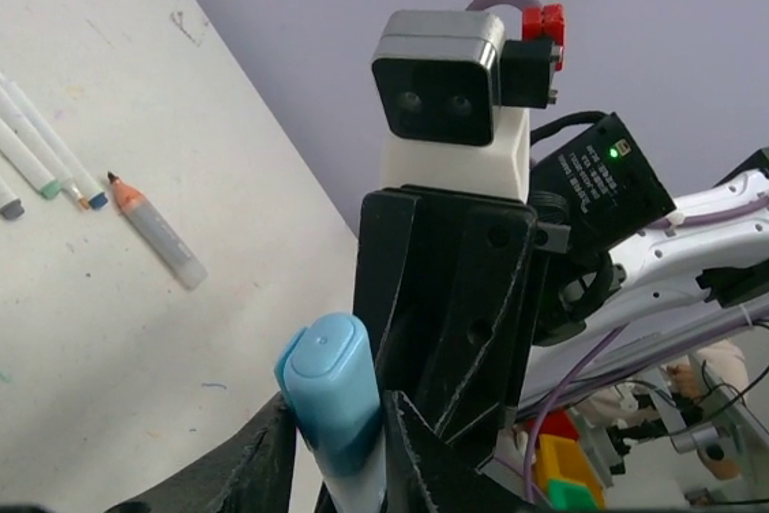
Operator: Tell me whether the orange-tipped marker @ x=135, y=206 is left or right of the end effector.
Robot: left
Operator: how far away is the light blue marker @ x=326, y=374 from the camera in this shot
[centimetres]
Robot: 11.7
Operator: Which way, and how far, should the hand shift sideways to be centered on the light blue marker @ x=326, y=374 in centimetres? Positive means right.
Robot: -0.2
